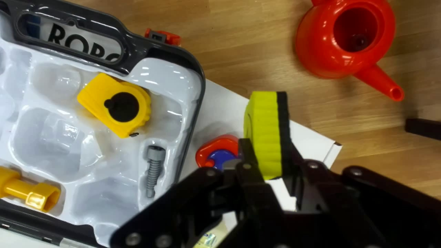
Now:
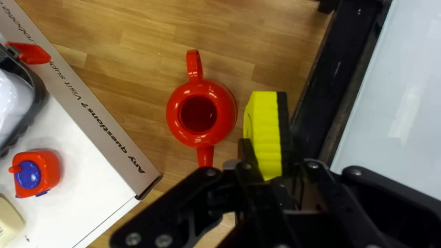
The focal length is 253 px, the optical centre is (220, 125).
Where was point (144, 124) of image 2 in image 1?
[269, 84]
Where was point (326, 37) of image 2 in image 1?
out of view
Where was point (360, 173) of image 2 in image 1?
on the gripper
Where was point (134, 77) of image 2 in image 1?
[239, 39]
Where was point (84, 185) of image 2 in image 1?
hidden
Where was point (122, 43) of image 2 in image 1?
[212, 10]
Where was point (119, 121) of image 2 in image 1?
[242, 93]
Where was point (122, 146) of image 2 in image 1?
hidden
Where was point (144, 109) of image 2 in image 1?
[263, 68]
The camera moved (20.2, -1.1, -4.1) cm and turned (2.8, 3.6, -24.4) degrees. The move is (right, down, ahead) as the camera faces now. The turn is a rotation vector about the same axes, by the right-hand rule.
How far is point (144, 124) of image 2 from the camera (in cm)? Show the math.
Match in image 1: (269, 84)
Lens distortion: small
Corrected for the turn = (269, 84) rotated by (-2.8, -3.6, 24.4) degrees = (263, 117)
Parallax in x = 263 - 144 = 119 px
Pixels from centre = 263 - 220 = 43 px
Depth = (focal length * move right - pixels from centre * move ahead) / parallax = (253 * 20.2 - 43 * (-4.1)) / 119 = (5110.6 - (-176.3)) / 119 = 5286.9 / 119 = 44.4 cm
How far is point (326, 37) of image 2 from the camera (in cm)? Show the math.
Match in image 1: out of view, so can't triangulate
Depth by eye ≈ 21.8 cm
